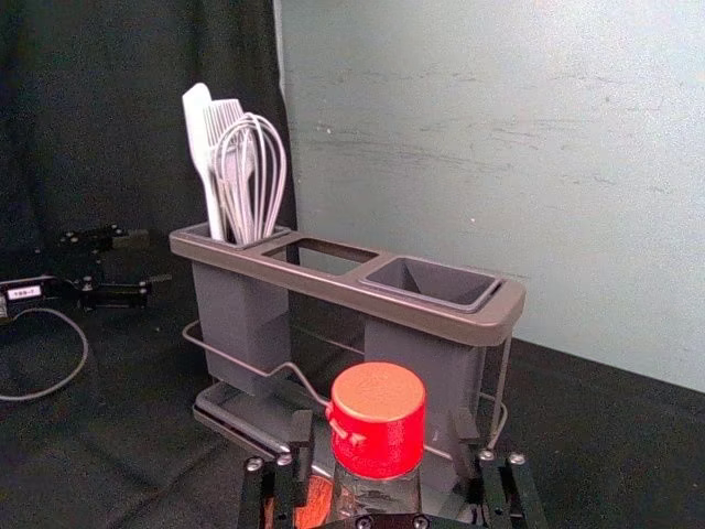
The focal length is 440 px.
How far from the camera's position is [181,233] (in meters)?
0.303

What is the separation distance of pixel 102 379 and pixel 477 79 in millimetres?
674

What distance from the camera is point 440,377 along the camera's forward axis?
0.219m

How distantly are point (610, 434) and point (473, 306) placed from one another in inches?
9.76

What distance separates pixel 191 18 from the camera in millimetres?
800

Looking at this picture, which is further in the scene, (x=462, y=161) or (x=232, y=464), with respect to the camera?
(x=462, y=161)

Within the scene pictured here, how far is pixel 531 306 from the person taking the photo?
77.9cm

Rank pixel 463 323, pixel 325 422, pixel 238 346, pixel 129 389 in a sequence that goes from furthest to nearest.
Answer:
pixel 129 389
pixel 325 422
pixel 238 346
pixel 463 323

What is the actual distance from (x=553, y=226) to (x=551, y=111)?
181 millimetres

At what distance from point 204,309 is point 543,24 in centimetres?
63.0

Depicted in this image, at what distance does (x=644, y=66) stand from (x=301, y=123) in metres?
0.615

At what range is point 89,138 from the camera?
0.751 metres

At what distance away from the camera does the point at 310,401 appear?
0.367 meters

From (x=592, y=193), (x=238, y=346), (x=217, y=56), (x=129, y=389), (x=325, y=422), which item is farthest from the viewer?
(x=217, y=56)

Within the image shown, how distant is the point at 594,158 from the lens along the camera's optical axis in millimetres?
649

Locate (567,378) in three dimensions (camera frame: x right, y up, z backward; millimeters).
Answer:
(210, -110, -420)

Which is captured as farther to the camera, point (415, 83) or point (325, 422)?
point (415, 83)

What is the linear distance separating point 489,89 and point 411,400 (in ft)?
2.264

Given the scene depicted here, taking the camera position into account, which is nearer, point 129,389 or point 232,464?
point 232,464

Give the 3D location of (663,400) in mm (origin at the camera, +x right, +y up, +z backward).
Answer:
(282, -122, -388)

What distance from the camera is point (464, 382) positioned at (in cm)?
21.6

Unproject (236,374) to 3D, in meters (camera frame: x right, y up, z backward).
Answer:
(-0.087, -0.082, -0.325)

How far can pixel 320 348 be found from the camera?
47.1cm
